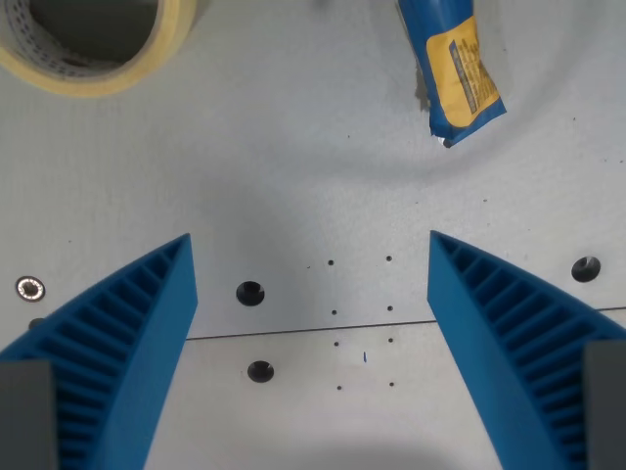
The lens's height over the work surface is 0.33 meters.
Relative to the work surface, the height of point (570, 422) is 0.25 meters.
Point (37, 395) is 0.26 meters above the work surface.
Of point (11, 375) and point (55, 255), point (55, 255) is lower.
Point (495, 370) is 0.24 meters above the work surface.
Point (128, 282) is 0.22 meters above the work surface.
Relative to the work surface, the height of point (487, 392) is 0.23 meters.
